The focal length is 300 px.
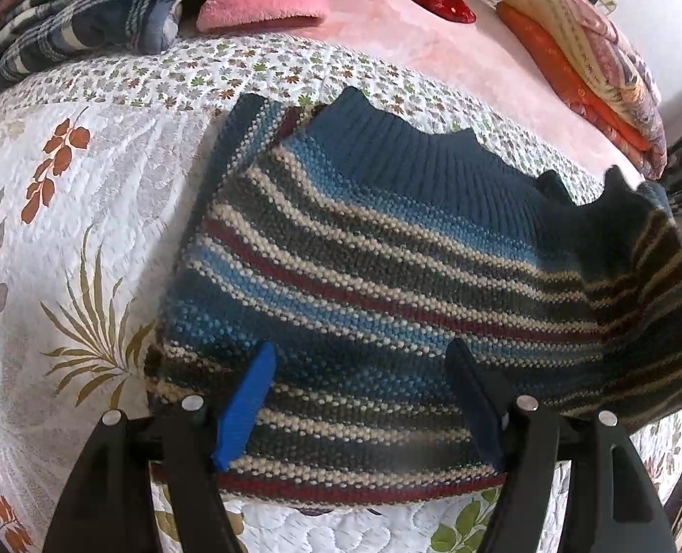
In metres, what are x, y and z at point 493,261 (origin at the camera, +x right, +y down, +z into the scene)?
(0.099, -0.010, 0.180)

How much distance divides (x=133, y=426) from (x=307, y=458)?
79mm

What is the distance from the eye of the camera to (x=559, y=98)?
0.448m

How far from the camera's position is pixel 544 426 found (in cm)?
5.9

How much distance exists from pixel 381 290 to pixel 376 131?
0.114 metres

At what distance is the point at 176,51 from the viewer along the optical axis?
0.207 metres

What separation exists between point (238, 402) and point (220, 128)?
19.6cm

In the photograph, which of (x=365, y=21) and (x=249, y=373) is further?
(x=365, y=21)

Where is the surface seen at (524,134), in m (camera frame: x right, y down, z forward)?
(0.239, -0.188, 0.313)

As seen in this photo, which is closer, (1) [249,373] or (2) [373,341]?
(1) [249,373]

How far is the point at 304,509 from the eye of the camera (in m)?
0.131

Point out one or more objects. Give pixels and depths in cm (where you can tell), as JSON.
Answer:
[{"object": "blue plaid blanket", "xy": [88, 12]}, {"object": "quilted floral bedspread", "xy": [64, 221]}, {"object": "striped knit sweater", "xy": [368, 261], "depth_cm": 15.9}]

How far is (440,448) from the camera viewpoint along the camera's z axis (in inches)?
5.17

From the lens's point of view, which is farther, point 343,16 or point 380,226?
point 343,16

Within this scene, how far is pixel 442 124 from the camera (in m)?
0.254

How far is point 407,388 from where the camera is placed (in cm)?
14.0

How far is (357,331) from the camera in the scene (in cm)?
14.4

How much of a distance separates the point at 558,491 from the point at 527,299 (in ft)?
0.610
